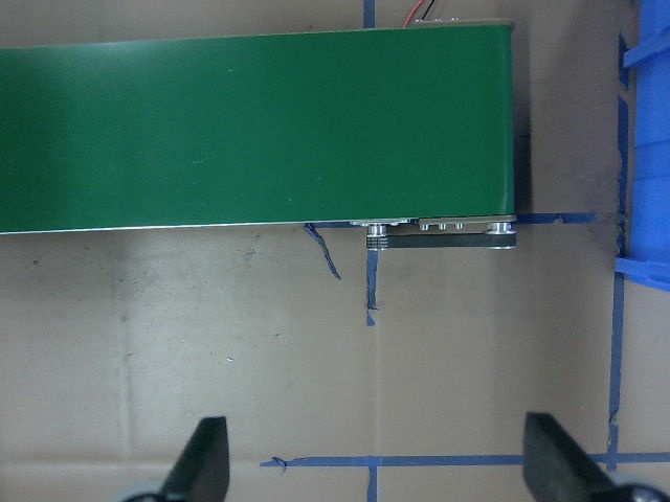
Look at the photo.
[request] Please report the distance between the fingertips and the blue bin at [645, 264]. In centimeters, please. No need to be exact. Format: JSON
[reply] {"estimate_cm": 37}
